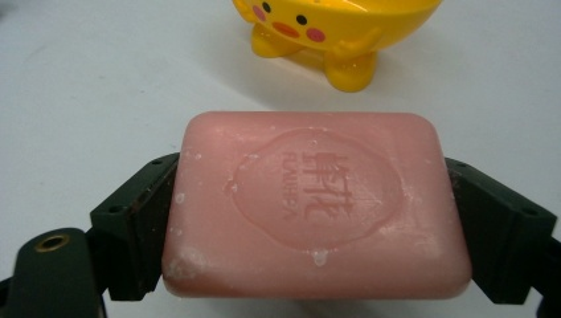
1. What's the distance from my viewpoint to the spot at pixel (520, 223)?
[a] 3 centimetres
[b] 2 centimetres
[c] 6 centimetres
c
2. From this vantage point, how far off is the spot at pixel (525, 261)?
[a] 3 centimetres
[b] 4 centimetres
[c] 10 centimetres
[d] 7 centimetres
d
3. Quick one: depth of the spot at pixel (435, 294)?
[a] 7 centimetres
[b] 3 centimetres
a
